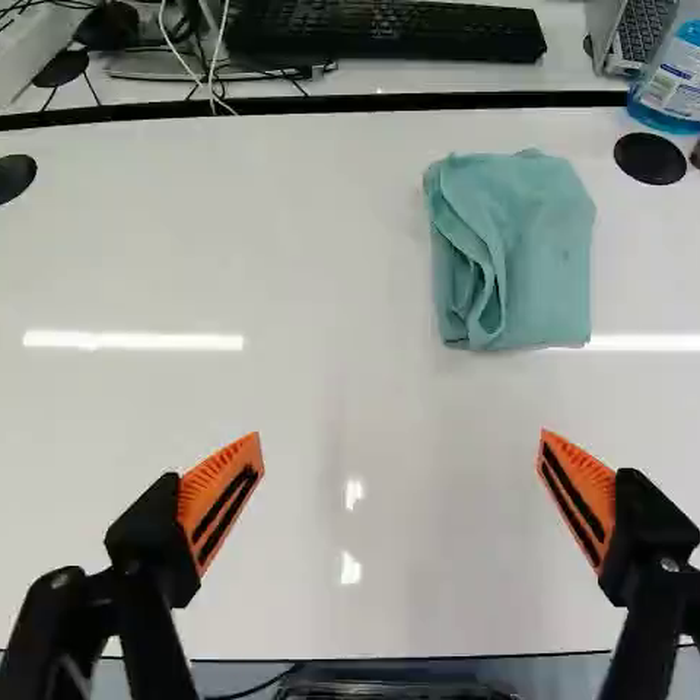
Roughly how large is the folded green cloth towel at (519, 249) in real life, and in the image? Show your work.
Real span ~ 16.7 cm
Edge pixels: (431, 254), (591, 245)
Apparent span = sqrt((591 - 431)**2 + (254 - 245)**2) = 160 px
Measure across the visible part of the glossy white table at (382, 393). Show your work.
Real span ~ 59.1 cm
Edge pixels: (382, 114), (382, 656)
Apparent span = 656 - 114 = 542 px
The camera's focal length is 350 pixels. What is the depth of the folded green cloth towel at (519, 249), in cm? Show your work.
Depth = focal length * real span / apparent span = 350 * 16.7 / 160 = 36.5 cm
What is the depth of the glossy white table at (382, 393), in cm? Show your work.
Depth = focal length * real span / apparent span = 350 * 59.1 / 542 = 38.2 cm
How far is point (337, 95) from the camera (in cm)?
47.4
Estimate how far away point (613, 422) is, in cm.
32.1
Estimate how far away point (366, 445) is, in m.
0.31
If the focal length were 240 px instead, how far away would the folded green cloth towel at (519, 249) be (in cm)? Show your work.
Depth = focal length * real span / apparent span = 240 * 16.7 / 160 = 25.1 cm
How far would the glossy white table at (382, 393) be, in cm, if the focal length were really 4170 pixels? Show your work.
Depth = focal length * real span / apparent span = 4170 * 59.1 / 542 = 454.7 cm
